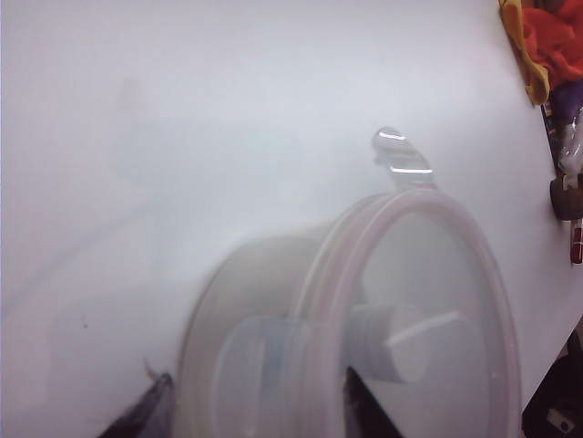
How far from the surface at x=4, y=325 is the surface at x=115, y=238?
about 4.5 centimeters
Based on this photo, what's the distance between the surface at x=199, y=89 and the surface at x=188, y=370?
about 12.7 centimeters
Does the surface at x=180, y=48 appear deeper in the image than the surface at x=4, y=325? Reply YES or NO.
YES
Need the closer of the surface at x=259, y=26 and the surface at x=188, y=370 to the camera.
the surface at x=188, y=370
